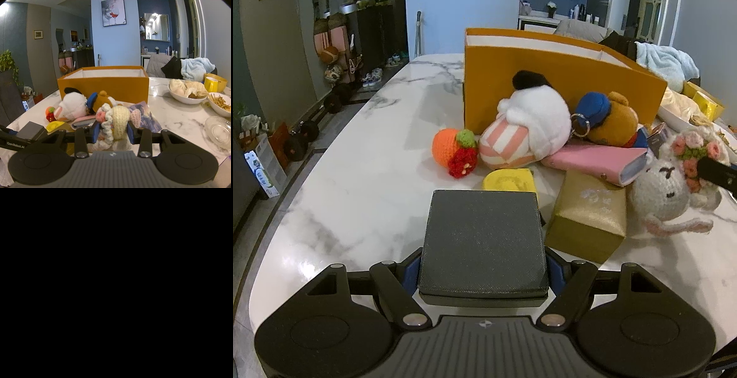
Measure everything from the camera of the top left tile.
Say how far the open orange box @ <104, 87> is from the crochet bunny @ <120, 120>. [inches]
around 7.7 in
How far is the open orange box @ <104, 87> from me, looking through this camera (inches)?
around 12.1 in
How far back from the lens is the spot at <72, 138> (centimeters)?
around 8.8 cm
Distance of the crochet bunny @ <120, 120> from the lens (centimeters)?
around 12.5 cm
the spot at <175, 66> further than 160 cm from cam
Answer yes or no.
no
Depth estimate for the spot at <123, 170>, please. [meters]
around 0.044 m
